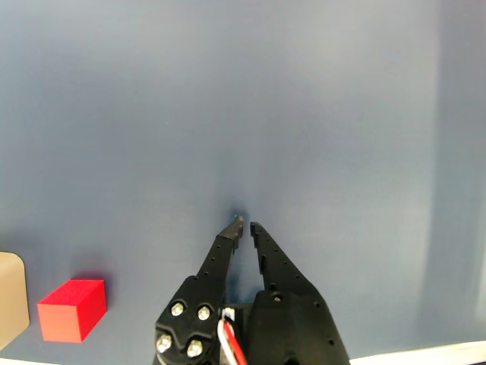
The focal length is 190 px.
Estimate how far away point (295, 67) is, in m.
0.16
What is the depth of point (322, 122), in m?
0.16
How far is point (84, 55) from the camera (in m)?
0.15
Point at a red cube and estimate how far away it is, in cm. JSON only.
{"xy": [71, 310], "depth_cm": 12.4}
